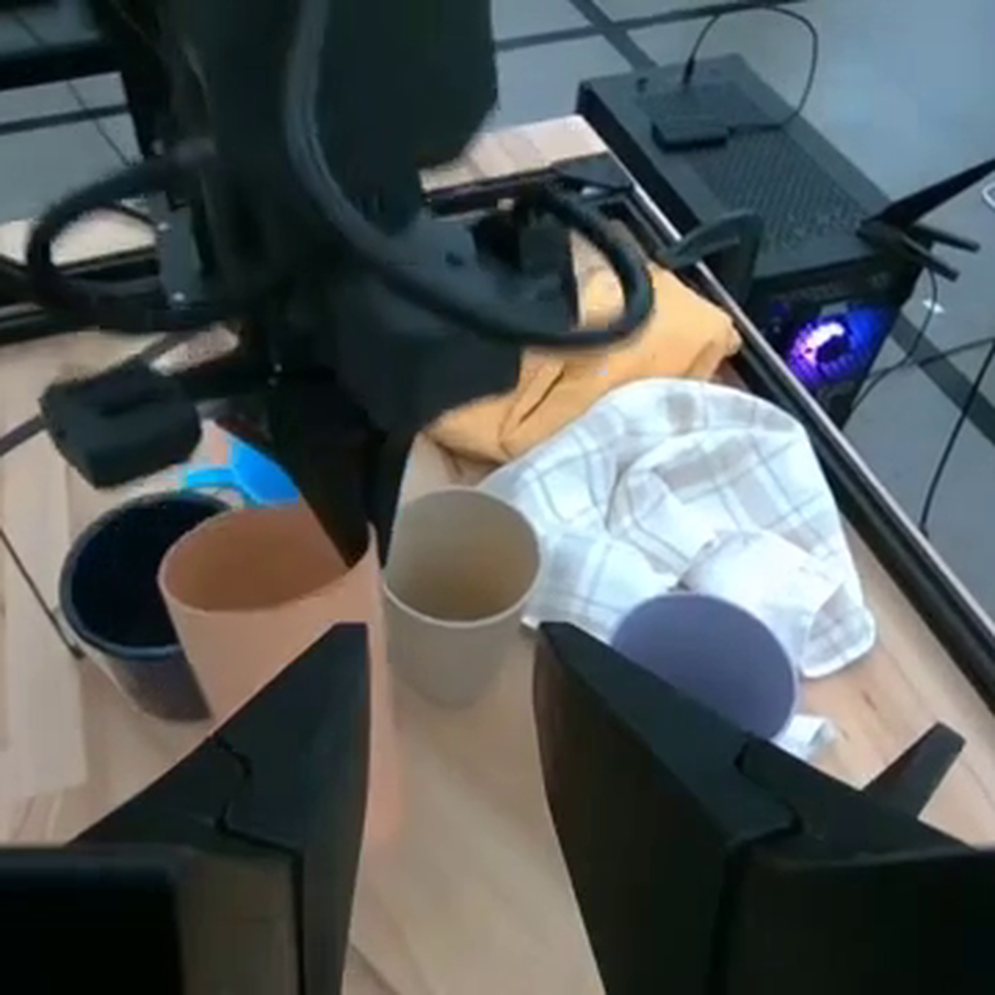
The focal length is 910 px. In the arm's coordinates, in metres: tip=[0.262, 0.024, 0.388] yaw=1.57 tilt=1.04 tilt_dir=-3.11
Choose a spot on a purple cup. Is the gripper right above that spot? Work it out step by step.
Purple cup: at (692, 637)
Spot straight below the gripper: below the picture
Offset right in the picture ≈ 0.114 m
Offset up in the picture ≈ 0.152 m
Picture right, in the arm's axes = (cos(yaw), sin(yaw)) = (cos(1.57), sin(1.57)) = (0.001, 1.000)
Picture up, in the arm's axes = (-sin(yaw), cos(yaw)) = (-1.000, 0.001)
Move = offset right × picture right + offset up × picture up = 0.114 × (0.001, 1.000) + 0.152 × (-1.000, 0.001) = (-0.152, 0.114) m
New position = tip + move = (0.262, 0.024) + (-0.152, 0.114) = (0.110, 0.138) m
Distance to move = √((-0.152)² + 0.114²) = 0.190 m
Lined up (within 0.02 m)? 0.190 ≥ 0.02, so no
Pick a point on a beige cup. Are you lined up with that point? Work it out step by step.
Beige cup: at (462, 556)
Spot straight below the gripper: below the picture
Offset right in the picture ≈ 0.017 m
Offset up in the picture ≈ 0.225 m
Picture right, in the arm's axes = (cos(yaw), sin(yaw)) = (cos(1.57), sin(1.57)) = (0.001, 1.000)
Picture up, in the arm's axes = (-sin(yaw), cos(yaw)) = (-1.000, 0.001)
Move = offset right × picture right + offset up × picture up = 0.017 × (0.001, 1.000) + 0.225 × (-1.000, 0.001) = (-0.225, 0.017) m
New position = tip + move = (0.262, 0.024) + (-0.225, 0.017) = (0.037, 0.041) m
Distance to move = √((-0.225)² + 0.017²) = 0.226 m
Lined up (within 0.02 m)? 0.226 ≥ 0.02, so no
